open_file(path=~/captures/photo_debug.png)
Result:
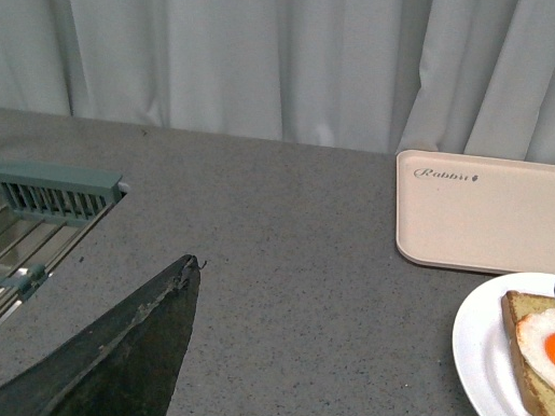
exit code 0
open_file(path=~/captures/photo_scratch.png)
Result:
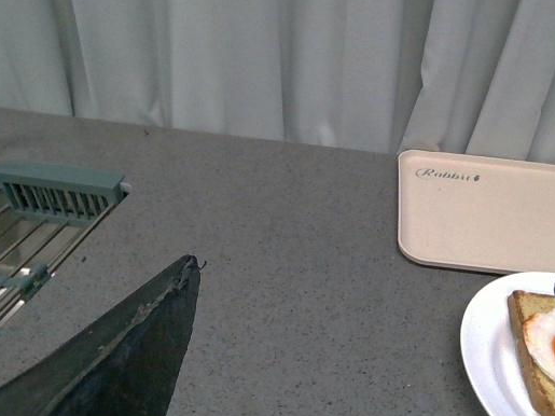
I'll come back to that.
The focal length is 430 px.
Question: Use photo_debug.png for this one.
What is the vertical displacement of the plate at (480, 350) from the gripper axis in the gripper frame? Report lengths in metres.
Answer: 0.244 down

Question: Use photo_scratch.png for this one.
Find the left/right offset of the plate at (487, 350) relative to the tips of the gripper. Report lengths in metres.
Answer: 0.127 right

